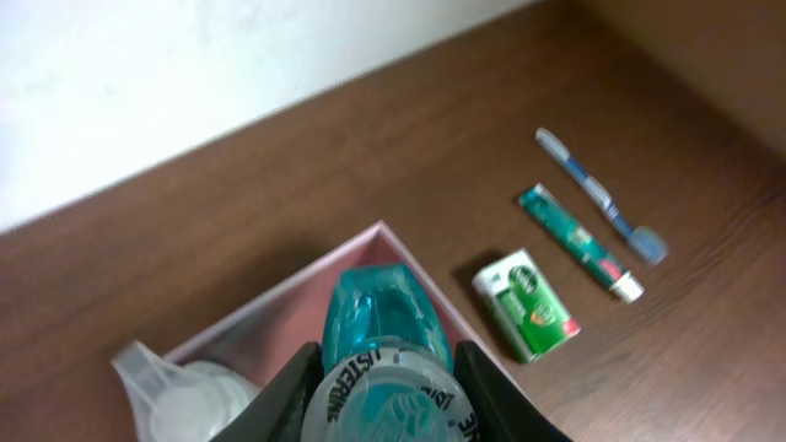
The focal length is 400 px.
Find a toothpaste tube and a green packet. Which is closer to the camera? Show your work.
Toothpaste tube: pixel (538, 203), depth ≈ 42.4 cm
Green packet: pixel (536, 321), depth ≈ 34.6 cm
Compare the depths: 34.6 < 42.4
Closer to the camera: green packet
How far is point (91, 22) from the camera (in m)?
0.279
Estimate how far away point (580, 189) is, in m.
0.450
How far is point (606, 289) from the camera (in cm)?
39.7
